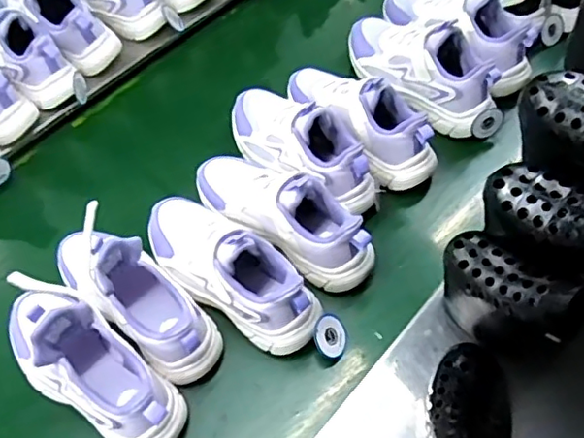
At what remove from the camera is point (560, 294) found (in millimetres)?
477

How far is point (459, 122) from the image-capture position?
31.44 inches

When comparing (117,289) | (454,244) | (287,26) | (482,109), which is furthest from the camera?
(287,26)

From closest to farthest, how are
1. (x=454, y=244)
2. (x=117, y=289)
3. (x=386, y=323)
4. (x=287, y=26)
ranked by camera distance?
1. (x=454, y=244)
2. (x=117, y=289)
3. (x=386, y=323)
4. (x=287, y=26)

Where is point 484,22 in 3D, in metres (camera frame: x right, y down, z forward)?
(0.276, -0.281, 0.853)

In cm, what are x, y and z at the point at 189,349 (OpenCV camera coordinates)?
(-9.9, 12.6, 57.4)

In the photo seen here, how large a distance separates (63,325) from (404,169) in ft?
1.44

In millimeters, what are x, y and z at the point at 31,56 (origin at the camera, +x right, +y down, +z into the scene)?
(-345, -215, 790)

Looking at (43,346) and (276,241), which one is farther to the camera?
(276,241)

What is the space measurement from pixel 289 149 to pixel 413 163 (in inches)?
6.30

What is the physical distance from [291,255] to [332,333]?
104 millimetres

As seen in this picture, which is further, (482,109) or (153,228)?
(482,109)

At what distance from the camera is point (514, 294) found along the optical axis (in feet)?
1.64

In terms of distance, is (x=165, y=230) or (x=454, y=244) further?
(x=165, y=230)

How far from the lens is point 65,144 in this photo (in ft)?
2.78

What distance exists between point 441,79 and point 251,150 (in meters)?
0.27

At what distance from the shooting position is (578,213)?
1.633ft

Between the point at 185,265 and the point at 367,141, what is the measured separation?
0.885ft

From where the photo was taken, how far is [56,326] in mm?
573

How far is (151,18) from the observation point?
2.939 feet

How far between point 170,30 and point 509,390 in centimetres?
69.6

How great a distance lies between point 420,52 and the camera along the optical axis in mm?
785

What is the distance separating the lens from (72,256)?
0.69 meters
